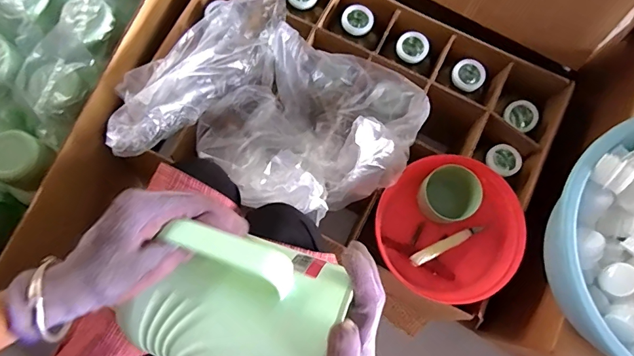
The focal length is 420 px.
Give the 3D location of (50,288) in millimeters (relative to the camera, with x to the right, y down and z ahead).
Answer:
(-184, 77, 277)

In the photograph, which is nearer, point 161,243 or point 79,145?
point 161,243

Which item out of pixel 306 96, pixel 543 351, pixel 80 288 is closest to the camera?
pixel 80 288

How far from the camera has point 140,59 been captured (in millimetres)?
720

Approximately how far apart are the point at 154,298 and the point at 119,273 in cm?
4.0

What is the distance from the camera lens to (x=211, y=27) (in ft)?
2.276

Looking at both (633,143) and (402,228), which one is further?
(402,228)

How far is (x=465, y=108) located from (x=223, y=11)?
468mm

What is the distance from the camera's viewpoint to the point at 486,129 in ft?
2.470

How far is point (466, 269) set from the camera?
691 mm

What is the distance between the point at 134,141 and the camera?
0.616 meters

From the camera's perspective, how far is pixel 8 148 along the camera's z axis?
0.624m

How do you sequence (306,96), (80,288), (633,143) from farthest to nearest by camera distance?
(306,96) > (633,143) > (80,288)

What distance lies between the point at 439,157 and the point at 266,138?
0.285 m

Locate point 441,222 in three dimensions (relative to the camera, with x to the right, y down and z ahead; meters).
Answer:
(0.205, 0.075, 0.691)

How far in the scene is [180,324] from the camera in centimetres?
30.7

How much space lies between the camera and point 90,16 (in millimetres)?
683

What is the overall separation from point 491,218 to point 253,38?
498mm

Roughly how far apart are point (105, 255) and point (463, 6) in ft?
2.548

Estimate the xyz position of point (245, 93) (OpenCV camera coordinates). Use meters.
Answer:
(-0.120, -0.138, 0.695)

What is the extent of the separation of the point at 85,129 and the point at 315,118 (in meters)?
0.380

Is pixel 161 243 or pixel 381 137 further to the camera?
pixel 381 137

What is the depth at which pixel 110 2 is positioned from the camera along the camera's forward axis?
705mm
